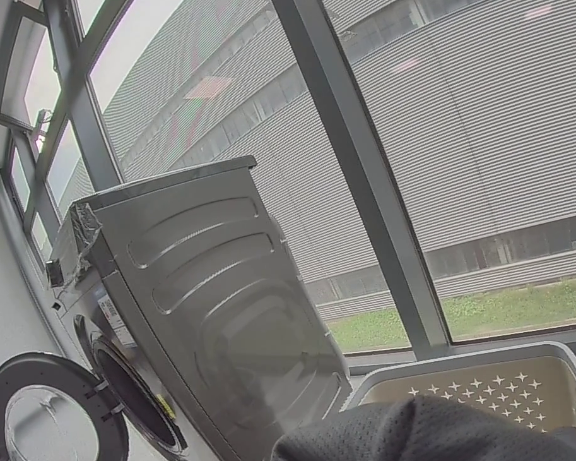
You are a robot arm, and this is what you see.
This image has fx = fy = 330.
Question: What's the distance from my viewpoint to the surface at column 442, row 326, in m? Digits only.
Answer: 0.979

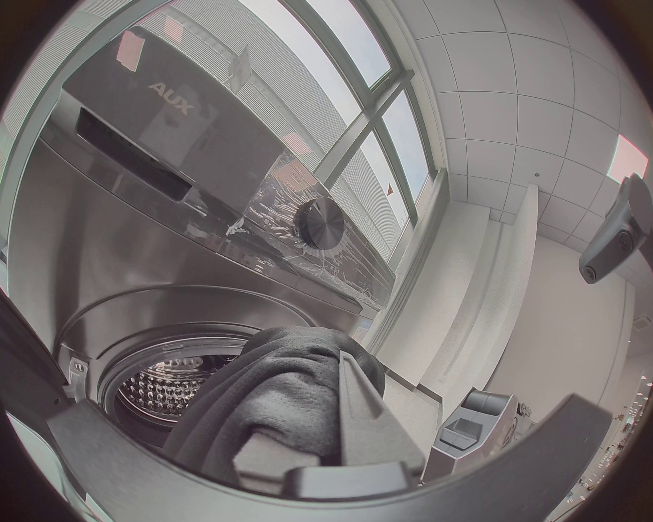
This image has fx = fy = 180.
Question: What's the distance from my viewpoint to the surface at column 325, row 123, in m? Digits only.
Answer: 0.983

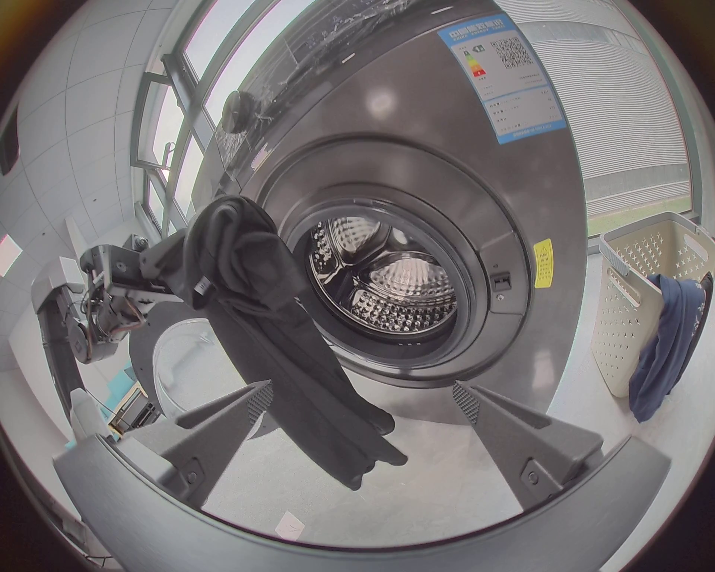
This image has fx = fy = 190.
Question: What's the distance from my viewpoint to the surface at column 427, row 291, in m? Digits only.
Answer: 0.566

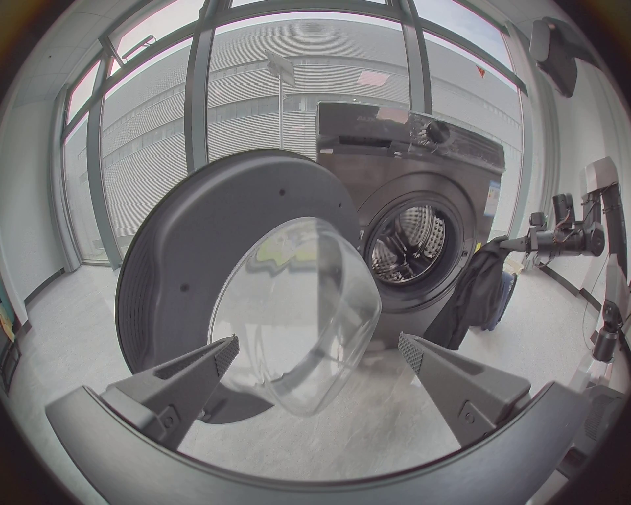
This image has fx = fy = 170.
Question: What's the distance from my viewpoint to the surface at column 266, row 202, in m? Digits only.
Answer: 0.161

